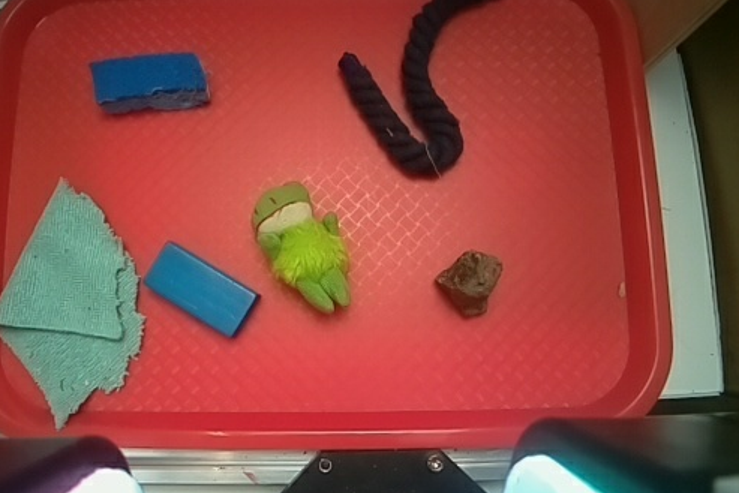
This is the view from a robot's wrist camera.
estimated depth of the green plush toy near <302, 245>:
28.1 cm
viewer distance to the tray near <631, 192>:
30.7 cm
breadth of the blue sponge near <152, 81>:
3.5 cm
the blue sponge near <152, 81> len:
7.5 cm
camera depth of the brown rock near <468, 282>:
29.8 cm
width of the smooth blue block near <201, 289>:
3.3 cm
